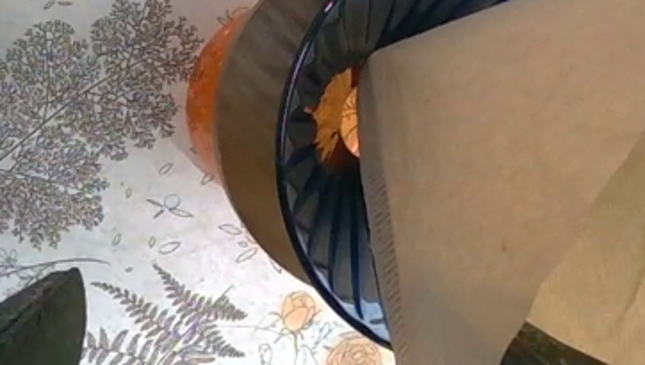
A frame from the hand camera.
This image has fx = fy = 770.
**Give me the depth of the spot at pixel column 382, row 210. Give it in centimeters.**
The spot at pixel column 382, row 210 sits about 15.3 centimeters away.

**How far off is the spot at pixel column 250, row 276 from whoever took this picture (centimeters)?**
Somewhere near 35.4 centimeters.

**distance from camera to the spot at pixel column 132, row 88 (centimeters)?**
The spot at pixel column 132, row 88 sits about 32.8 centimeters away.

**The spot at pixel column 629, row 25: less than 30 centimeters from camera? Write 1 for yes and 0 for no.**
1

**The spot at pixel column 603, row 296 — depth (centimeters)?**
It's about 15.4 centimeters away.

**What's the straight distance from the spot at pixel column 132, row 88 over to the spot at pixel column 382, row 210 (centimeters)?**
Roughly 20.4 centimeters.

